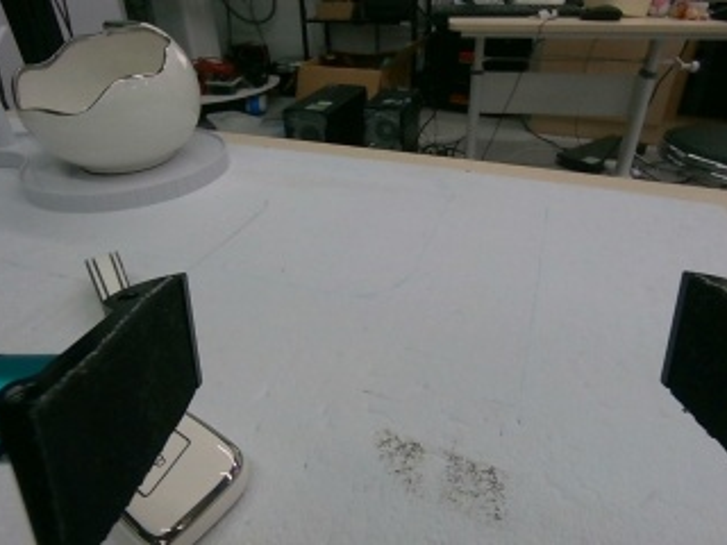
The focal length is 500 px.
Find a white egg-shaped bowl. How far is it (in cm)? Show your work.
Position in the image: (107, 98)
Opposite edges: (30, 133), (194, 72)
Apparent span = sqrt((194 - 30)^2 + (133 - 72)^2) = 175 px
Physical span: about 12.9 cm
Depth = focal length * physical span / apparent span = 500 * 12.9 / 175 = 36.9 cm
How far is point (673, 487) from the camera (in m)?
0.18
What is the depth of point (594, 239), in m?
0.32
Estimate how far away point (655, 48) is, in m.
1.47
